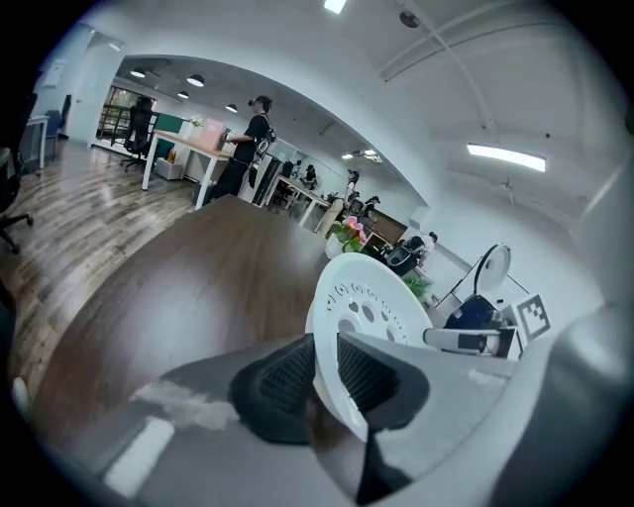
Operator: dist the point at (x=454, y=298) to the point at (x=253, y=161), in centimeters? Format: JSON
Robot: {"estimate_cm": 410}
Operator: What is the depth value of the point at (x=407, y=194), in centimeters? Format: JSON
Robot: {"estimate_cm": 383}
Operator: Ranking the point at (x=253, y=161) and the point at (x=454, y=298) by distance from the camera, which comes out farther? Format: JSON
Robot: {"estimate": "point at (x=454, y=298)"}
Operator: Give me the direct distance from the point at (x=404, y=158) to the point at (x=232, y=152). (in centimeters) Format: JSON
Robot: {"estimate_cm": 310}
